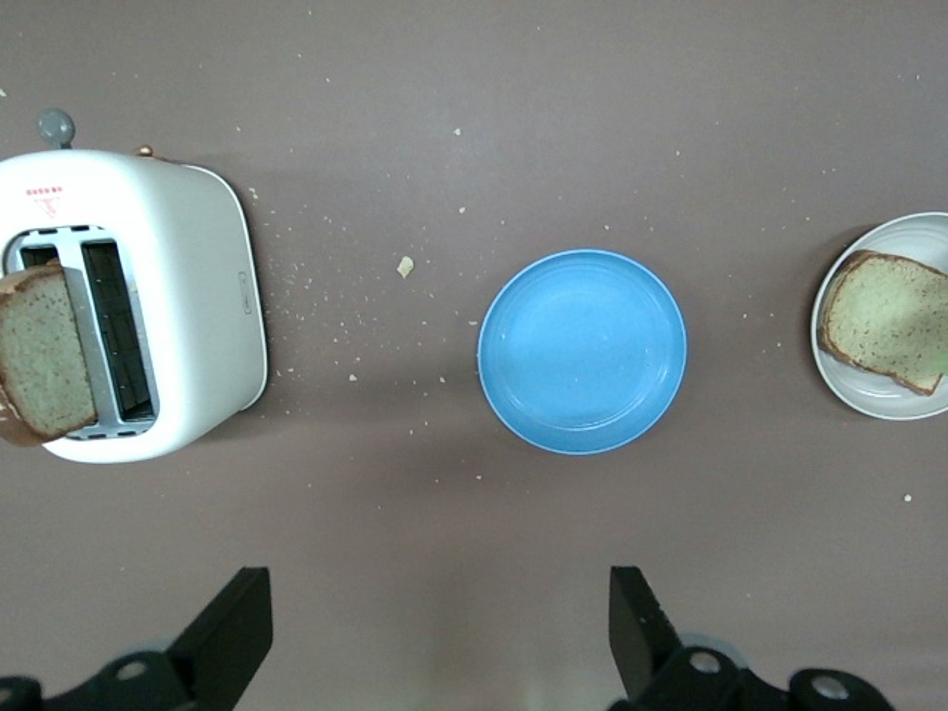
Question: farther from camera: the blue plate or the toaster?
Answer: the blue plate

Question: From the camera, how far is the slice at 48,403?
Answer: 366 mm

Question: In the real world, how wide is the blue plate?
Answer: 198 mm

